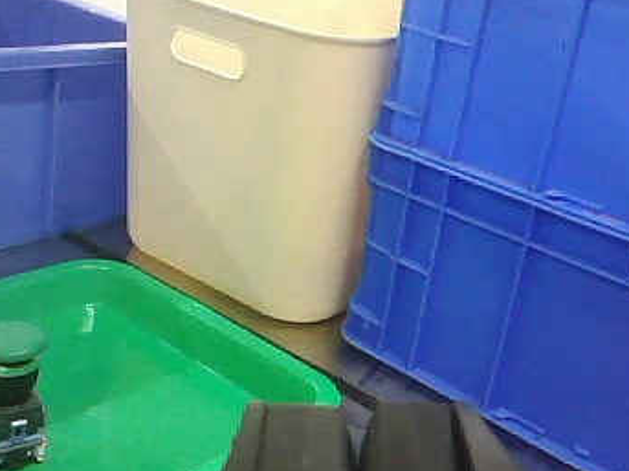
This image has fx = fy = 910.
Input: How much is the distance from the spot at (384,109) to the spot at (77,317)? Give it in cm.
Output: about 26.9 cm
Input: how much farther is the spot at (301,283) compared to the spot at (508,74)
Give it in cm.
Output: about 13.4 cm
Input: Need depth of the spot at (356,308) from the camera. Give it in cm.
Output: about 66.8 cm
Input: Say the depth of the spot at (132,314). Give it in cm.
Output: about 67.2 cm
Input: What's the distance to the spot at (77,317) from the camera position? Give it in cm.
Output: about 67.1 cm
